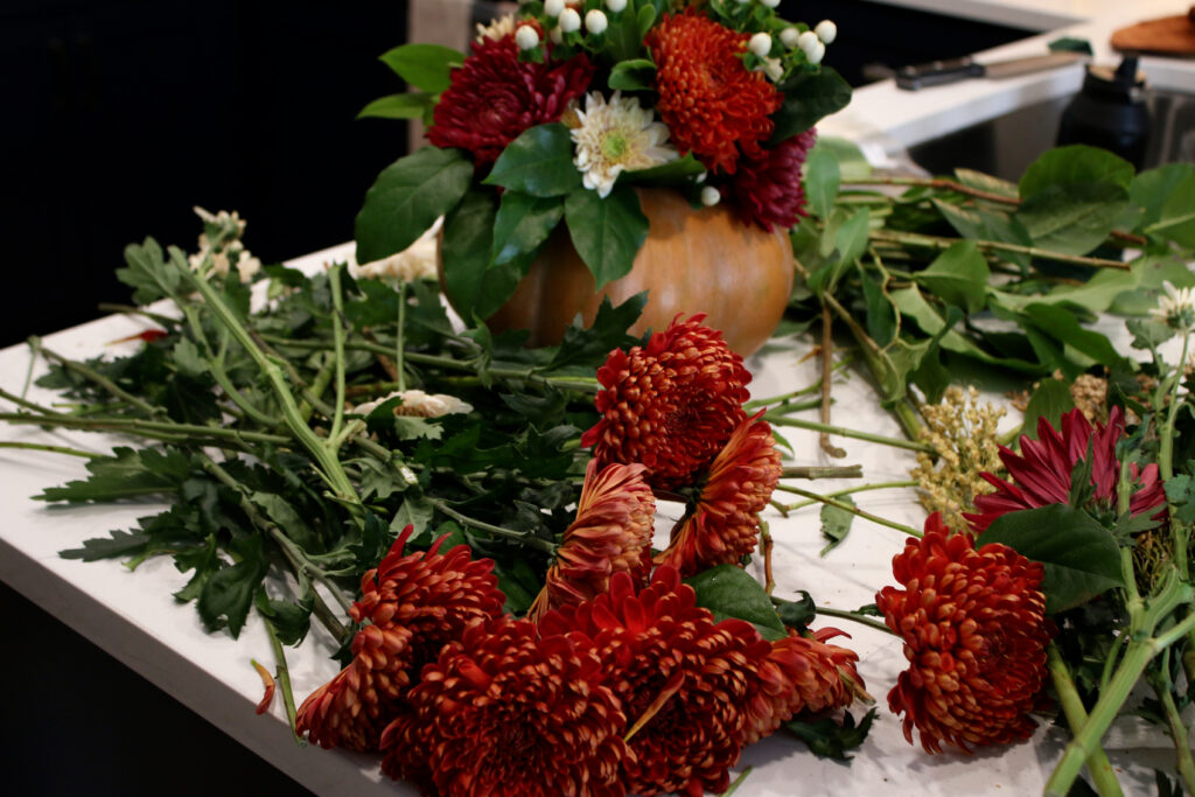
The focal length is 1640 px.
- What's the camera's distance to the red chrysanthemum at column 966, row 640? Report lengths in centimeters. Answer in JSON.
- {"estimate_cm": 67.4}
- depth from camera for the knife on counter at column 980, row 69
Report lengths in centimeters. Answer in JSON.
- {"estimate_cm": 164.0}
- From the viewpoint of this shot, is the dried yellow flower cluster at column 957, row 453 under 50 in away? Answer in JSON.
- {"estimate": true}
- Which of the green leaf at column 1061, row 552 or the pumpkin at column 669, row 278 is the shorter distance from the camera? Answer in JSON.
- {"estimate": "green leaf"}
